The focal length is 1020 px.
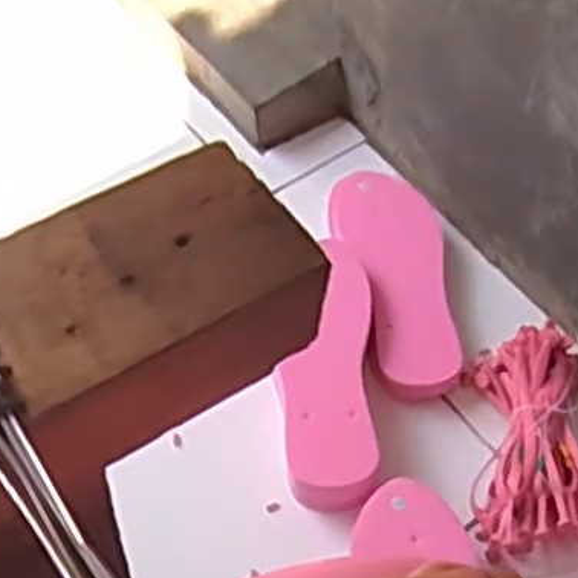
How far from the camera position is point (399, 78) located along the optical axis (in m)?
0.993

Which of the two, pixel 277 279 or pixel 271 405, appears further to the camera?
pixel 271 405

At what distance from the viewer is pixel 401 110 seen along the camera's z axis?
39.79 inches

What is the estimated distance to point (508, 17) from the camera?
830mm

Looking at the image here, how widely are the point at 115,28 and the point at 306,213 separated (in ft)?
1.176

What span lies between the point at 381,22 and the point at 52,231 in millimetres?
746

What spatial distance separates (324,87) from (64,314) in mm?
854

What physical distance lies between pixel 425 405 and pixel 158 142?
42.4cm

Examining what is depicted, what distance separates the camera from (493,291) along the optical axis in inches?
38.24

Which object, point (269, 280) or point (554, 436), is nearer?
point (269, 280)

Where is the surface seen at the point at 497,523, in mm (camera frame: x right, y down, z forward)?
(165, 185, 785)

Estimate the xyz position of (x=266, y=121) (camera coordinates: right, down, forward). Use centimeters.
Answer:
(-2.1, -16.5, 105.3)

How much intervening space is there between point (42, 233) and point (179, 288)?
4.1 cm

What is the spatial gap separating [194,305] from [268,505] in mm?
588

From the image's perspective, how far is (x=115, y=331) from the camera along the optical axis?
26.5 cm

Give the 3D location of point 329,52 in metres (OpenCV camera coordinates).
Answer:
(0.042, -0.238, 1.079)

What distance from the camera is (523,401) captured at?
84.5cm

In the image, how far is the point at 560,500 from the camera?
78.0cm

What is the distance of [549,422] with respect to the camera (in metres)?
0.825

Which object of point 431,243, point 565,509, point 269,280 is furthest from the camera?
point 431,243

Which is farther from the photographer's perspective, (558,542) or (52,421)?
(558,542)

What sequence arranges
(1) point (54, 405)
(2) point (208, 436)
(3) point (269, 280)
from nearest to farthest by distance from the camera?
(1) point (54, 405) < (3) point (269, 280) < (2) point (208, 436)

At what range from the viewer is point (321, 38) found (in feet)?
3.550
